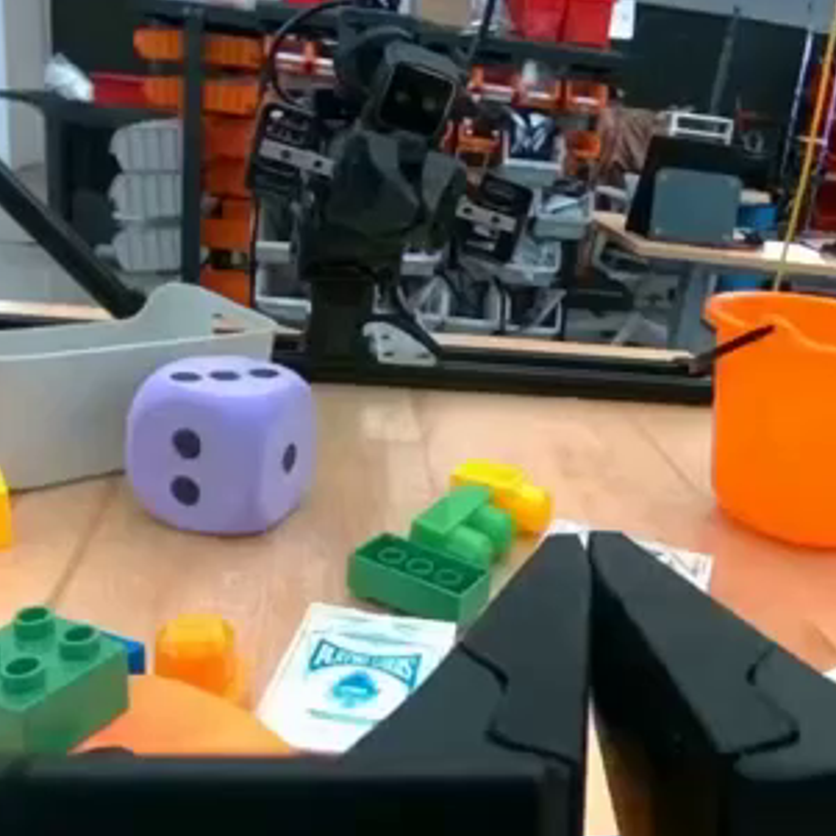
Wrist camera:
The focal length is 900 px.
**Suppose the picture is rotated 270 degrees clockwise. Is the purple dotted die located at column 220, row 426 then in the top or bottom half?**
bottom

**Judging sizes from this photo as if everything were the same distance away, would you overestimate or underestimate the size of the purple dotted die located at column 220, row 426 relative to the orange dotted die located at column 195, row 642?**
underestimate

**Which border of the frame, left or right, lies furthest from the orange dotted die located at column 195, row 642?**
right

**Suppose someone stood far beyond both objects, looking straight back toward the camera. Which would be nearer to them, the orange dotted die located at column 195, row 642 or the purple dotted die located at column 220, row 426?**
the purple dotted die

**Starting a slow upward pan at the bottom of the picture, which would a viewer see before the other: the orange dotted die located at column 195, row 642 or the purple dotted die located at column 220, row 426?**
the orange dotted die

